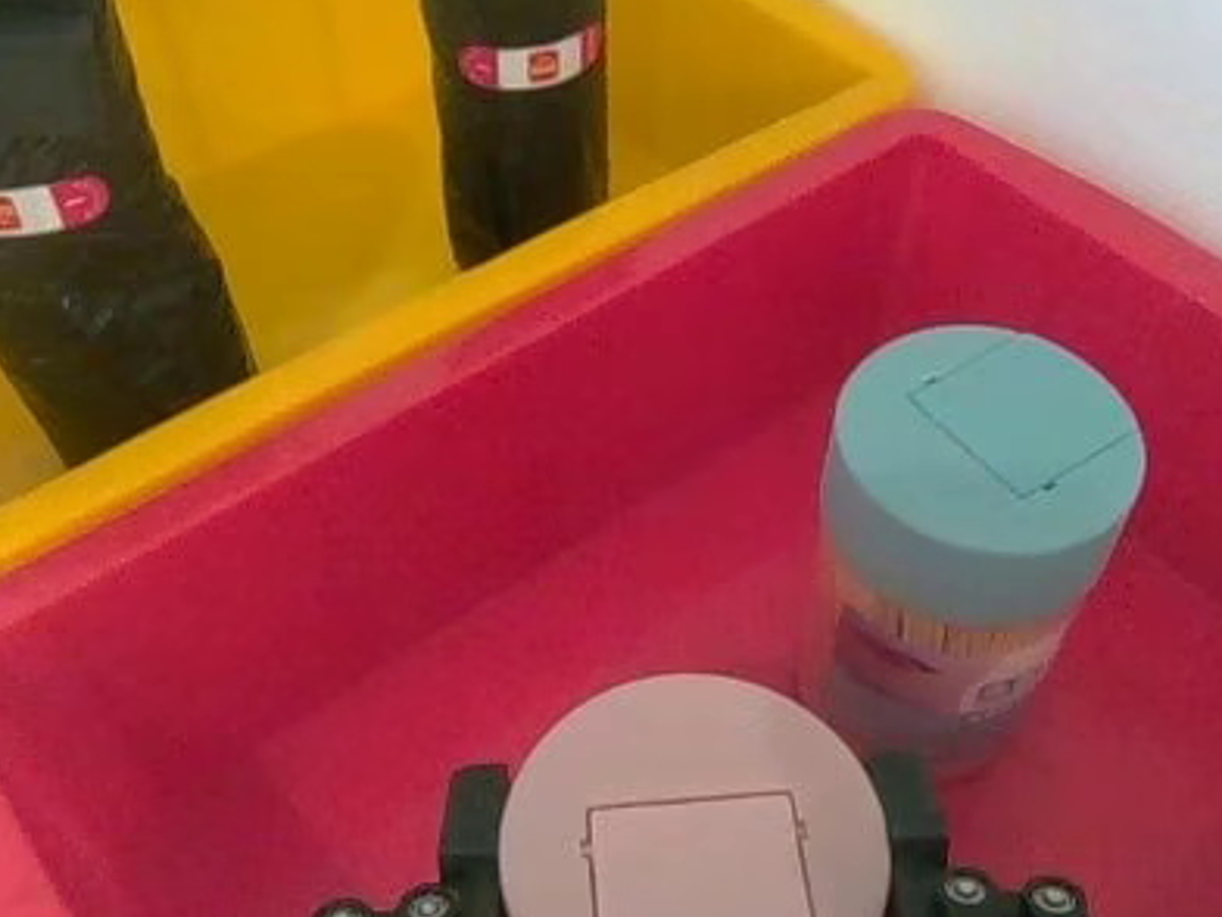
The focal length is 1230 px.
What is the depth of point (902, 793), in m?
0.15
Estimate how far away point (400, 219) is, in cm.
35.2
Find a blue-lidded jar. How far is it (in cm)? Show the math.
Location: (986, 469)
Opposite edges: (825, 513), (1097, 579)
Apparent size = sqrt((1097 - 825)^2 + (579 - 513)^2) = 280 px
Real size: about 4.3 cm
Distance = focal length * real size / apparent size = 1230 * 4.3 / 280 = 18.9 cm
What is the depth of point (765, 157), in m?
0.26
